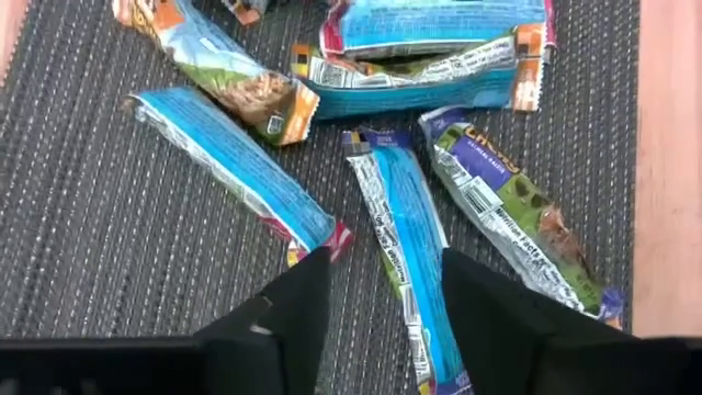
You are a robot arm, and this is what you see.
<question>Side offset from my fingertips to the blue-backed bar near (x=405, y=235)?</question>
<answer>About 0.014m right.</answer>
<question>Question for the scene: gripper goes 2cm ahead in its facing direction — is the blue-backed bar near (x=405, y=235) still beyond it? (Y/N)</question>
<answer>Y</answer>
